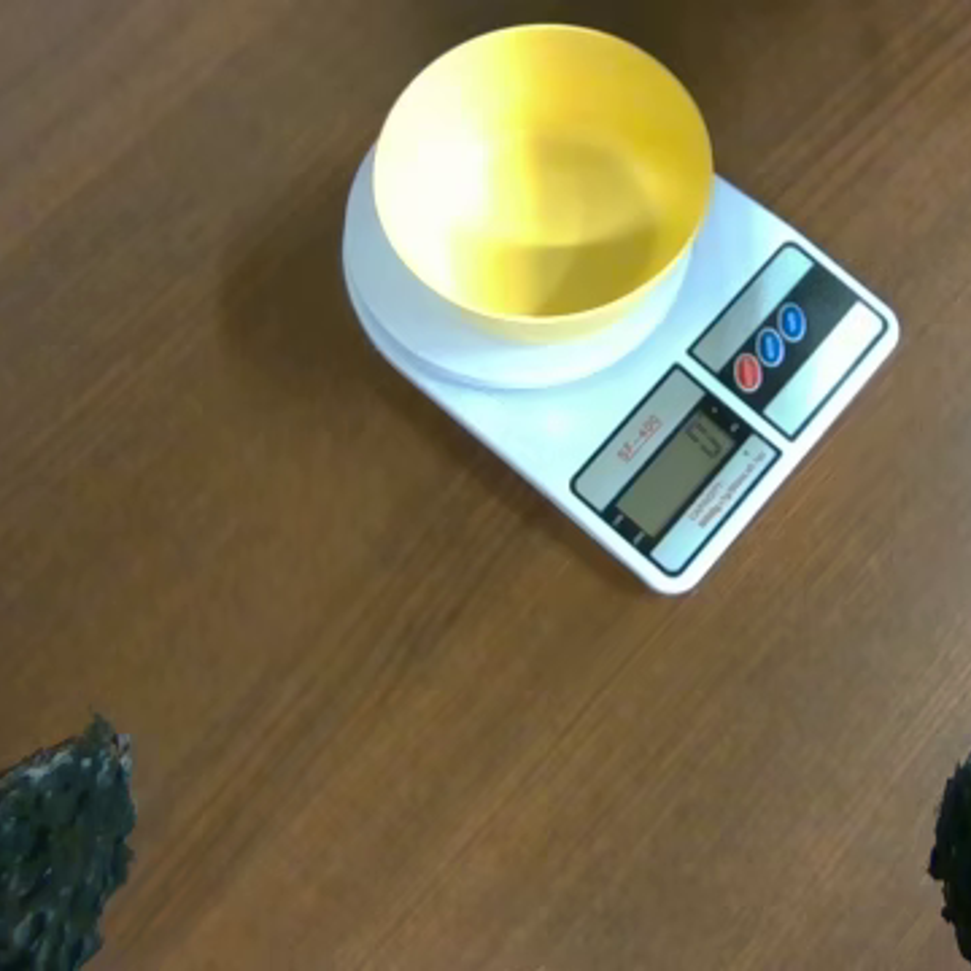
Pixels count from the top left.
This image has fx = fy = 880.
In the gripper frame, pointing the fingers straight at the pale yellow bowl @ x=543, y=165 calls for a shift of 0.2 cm left and 3.3 cm up.
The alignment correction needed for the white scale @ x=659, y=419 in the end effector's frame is 4.4 cm right and 5.7 cm down.
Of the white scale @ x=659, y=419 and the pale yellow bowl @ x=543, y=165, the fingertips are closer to the white scale.
